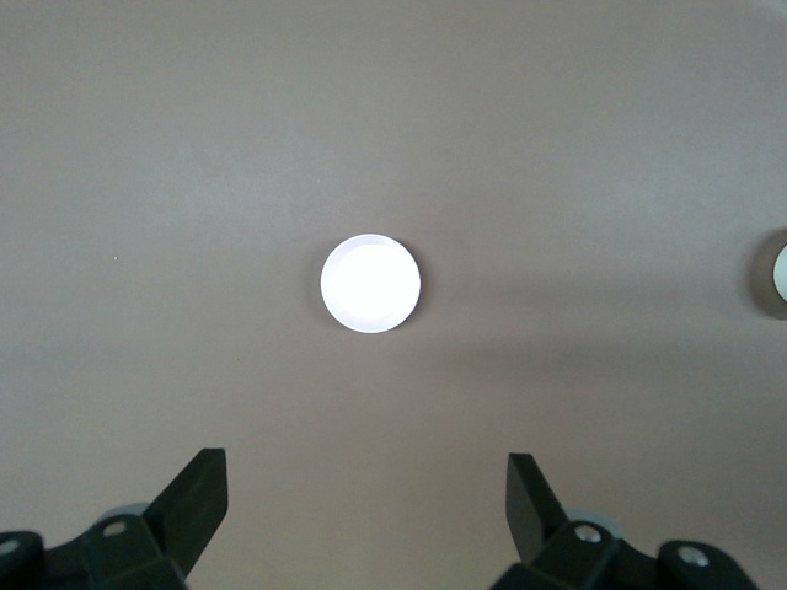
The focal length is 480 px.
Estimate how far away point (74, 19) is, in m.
0.582
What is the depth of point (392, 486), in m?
0.642
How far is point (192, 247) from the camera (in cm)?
61.1
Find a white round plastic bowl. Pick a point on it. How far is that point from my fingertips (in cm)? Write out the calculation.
Where the fingertips would meet: pixel (367, 480), depth ≈ 16.4 cm
White round plastic bowl: pixel (370, 283), depth ≈ 60.7 cm
Forward = object depth - fingertip depth = 60.7 - 16.4 = 44.3 cm
Right of the fingertips ≈ -2.3 cm
Down from the fingertips ≈ -8.4 cm
Straight-line distance = √(forward² + right² + down²) = √(44.3² + (-2.3)² + (-8.4)²) = 45.1 cm
